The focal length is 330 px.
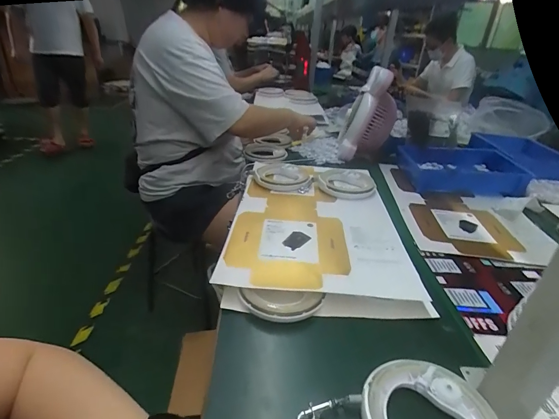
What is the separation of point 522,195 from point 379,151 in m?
0.422

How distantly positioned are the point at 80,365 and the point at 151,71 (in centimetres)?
83.9

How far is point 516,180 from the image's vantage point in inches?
33.23

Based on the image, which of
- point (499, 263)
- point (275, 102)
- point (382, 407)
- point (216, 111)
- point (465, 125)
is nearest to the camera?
point (382, 407)

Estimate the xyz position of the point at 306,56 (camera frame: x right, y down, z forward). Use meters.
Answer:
(0.140, -0.789, 1.717)

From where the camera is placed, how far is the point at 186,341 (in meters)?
1.049

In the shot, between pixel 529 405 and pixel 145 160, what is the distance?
1.073m

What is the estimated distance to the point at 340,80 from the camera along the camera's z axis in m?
2.743

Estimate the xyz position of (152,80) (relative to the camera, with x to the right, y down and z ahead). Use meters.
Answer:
(-0.363, -0.369, 0.952)

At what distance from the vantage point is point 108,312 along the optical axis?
150.9 centimetres

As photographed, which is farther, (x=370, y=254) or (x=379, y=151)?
(x=379, y=151)

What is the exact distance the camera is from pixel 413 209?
0.794m

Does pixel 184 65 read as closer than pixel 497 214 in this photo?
No

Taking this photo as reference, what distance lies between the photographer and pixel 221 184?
3.586 feet

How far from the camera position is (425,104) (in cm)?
109.2

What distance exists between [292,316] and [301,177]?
41.6 cm

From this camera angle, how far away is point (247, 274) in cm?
48.6

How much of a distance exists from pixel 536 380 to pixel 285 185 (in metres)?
0.558

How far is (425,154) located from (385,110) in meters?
0.185

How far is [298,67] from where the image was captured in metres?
1.794

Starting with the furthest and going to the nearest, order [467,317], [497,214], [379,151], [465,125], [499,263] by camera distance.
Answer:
1. [465,125]
2. [379,151]
3. [497,214]
4. [499,263]
5. [467,317]

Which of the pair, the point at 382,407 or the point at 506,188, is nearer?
the point at 382,407

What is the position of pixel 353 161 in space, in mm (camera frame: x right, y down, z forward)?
(251, -164, 1125)
